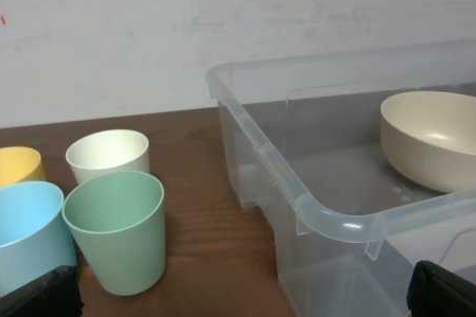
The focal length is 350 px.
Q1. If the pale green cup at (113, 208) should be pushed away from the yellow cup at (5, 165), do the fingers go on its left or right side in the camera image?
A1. Left

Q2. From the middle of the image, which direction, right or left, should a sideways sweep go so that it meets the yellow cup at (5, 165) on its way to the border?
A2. Left

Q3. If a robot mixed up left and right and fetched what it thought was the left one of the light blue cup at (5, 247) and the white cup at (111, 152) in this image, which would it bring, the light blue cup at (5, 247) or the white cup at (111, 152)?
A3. The white cup

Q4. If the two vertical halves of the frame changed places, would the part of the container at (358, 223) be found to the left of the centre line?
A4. Yes

